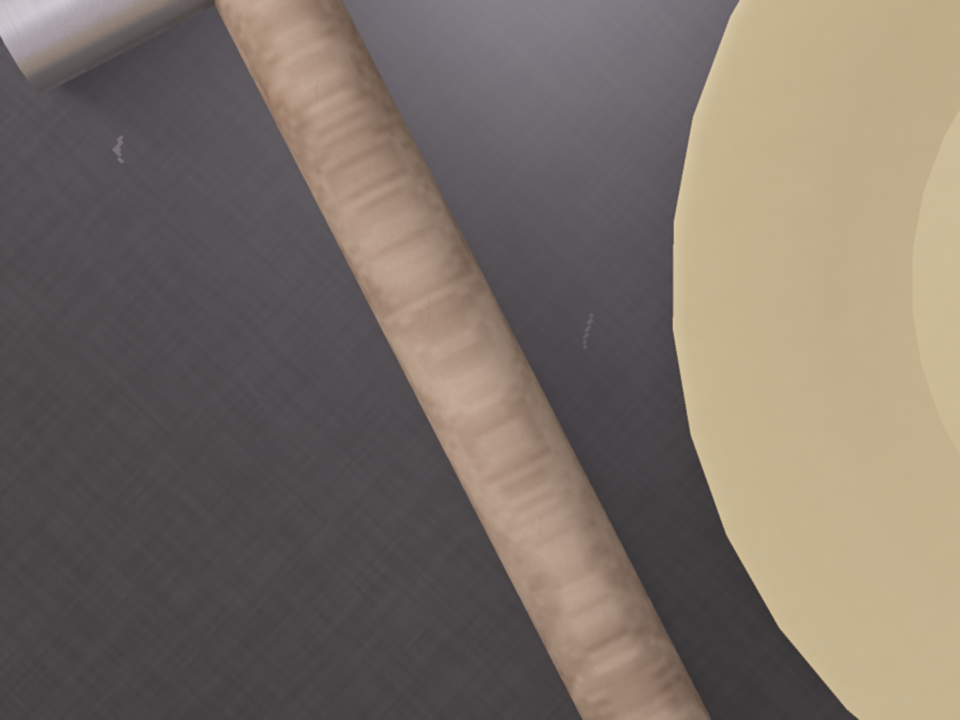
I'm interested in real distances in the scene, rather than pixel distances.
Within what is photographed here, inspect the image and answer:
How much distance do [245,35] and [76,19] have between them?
1.40 inches

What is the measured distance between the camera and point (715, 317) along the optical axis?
0.43 metres

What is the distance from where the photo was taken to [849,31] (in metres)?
0.43

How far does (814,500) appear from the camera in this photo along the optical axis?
0.43m

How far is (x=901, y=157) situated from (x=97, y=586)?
0.20 m

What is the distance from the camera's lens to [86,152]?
1.467ft

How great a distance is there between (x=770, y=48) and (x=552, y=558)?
118mm

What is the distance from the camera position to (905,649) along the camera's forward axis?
0.43 m

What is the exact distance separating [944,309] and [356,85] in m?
0.14

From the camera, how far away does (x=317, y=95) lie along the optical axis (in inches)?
16.60

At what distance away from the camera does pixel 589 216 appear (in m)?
0.45

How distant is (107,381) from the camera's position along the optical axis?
448mm

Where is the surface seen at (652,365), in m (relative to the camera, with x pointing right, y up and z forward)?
(0.039, -0.001, 0.448)

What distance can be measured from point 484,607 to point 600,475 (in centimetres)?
3.9

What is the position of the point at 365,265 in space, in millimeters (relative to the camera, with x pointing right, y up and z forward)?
(-24, 20, 426)

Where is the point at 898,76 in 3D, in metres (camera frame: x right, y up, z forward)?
(0.092, 0.062, 0.438)

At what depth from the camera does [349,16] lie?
17.03 inches

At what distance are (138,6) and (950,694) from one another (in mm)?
228
